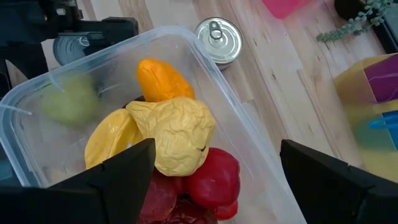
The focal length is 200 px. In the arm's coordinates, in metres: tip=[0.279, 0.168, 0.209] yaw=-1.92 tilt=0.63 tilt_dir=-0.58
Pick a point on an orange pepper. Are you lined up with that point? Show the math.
Orange pepper: at (163, 80)
Going straight down, the gripper lands at: (198, 153)
Gap right in the picture: about -0.033 m
Gap up in the picture: about 0.070 m
Picture right, in the arm's axes = (cos(yaw), sin(yaw)) = (cos(-1.92), sin(-1.92)) = (-0.342, -0.940)
Picture up, in the arm's axes = (-sin(yaw), cos(yaw)) = (0.940, -0.342)
Move = gap right * picture right + gap up * picture up = -0.033 * (-0.342, -0.940) + 0.070 * (0.940, -0.342) = (0.077, 0.007) m
Target = tip + move = (0.279, 0.168) + (0.077, 0.007) = (0.356, 0.175) m
Distance to move = sqrt(0.077^2 + 0.007^2) = 0.077 m
Lined up (within 0.02 m)? 0.077 >= 0.02, so no
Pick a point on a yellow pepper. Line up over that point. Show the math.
Yellow pepper: at (177, 136)
Going straight down, the gripper lands at: (198, 153)
Gap right in the picture: about -0.018 m
Gap up in the picture: about 0.012 m
Picture right, in the arm's axes = (cos(yaw), sin(yaw)) = (cos(-1.92), sin(-1.92)) = (-0.342, -0.940)
Picture up, in the arm's axes = (-sin(yaw), cos(yaw)) = (0.940, -0.342)
Move = gap right * picture right + gap up * picture up = -0.018 * (-0.342, -0.940) + 0.012 * (0.940, -0.342) = (0.017, 0.013) m
Target = tip + move = (0.279, 0.168) + (0.017, 0.013) = (0.296, 0.181) m
Distance to move = sqrt(0.017^2 + 0.013^2) = 0.021 m
Lined up already (within 0.02 m)? 0.021 >= 0.02, so no
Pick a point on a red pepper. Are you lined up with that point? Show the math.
Red pepper: at (214, 177)
Going straight down, the gripper lands at: (198, 153)
Gap right in the picture: about 0.021 m
Gap up in the picture: about -0.022 m
Picture right, in the arm's axes = (cos(yaw), sin(yaw)) = (cos(-1.92), sin(-1.92)) = (-0.342, -0.940)
Picture up, in the arm's axes = (-sin(yaw), cos(yaw)) = (0.940, -0.342)
Move = gap right * picture right + gap up * picture up = 0.021 * (-0.342, -0.940) + (-0.022) * (0.940, -0.342) = (-0.028, -0.012) m
Target = tip + move = (0.279, 0.168) + (-0.028, -0.012) = (0.251, 0.156) m
Distance to move = sqrt((-0.028)^2 + (-0.012)^2) = 0.030 m
Lined up (within 0.02 m)? 0.030 >= 0.02, so no
